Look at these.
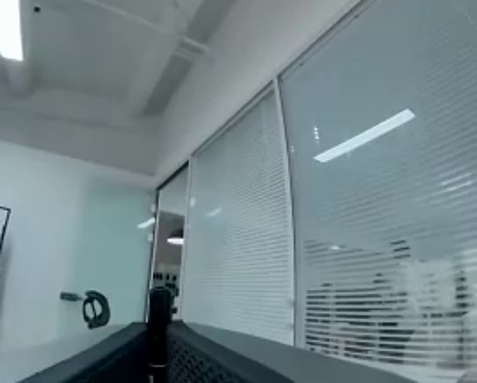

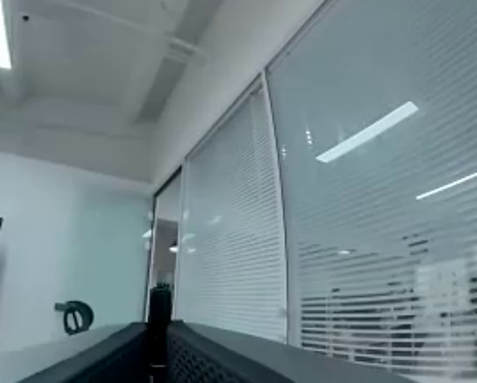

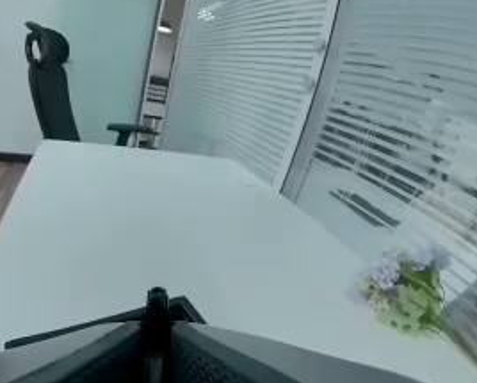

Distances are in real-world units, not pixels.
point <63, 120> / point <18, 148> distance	1.54 m
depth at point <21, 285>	0.20 m
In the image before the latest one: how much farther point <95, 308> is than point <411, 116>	1.40 m
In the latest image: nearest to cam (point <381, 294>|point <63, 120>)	point <381, 294>
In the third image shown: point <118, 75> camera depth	1.98 m
